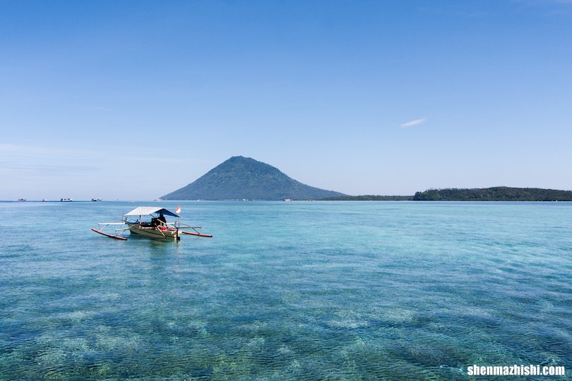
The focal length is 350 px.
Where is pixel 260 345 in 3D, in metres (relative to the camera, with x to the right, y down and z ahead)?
(-1.17, 7.04, 15.88)

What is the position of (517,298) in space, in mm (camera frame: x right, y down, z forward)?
(15311, 7176, 23156)

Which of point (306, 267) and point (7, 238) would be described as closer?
point (306, 267)

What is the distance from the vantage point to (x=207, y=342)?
637 inches

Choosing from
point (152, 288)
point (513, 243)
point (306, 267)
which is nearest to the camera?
point (152, 288)

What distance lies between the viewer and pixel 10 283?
26891mm

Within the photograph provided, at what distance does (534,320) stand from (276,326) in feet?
46.1

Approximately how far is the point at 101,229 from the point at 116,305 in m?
58.3

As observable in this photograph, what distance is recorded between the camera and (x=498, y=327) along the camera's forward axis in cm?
1808

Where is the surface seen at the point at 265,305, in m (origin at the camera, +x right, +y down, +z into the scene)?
(-1.29, 7.15, 21.66)

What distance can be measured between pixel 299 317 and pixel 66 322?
41.2 ft

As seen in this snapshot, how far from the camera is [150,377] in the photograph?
43.4 feet

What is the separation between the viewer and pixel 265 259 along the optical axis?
38.0 meters

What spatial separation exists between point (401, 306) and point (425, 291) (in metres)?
4.40

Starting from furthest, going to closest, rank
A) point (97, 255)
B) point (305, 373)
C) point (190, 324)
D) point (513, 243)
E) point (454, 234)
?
point (454, 234)
point (513, 243)
point (97, 255)
point (190, 324)
point (305, 373)

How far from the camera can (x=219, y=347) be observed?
15.7 meters

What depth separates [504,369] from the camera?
1400 cm

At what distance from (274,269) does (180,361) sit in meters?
18.3

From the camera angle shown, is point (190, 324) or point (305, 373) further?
point (190, 324)

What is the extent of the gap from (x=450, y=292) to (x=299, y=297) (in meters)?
10.8

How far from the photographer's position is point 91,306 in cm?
2145

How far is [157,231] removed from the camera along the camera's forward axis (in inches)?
2163

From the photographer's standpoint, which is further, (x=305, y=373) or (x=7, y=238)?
(x=7, y=238)
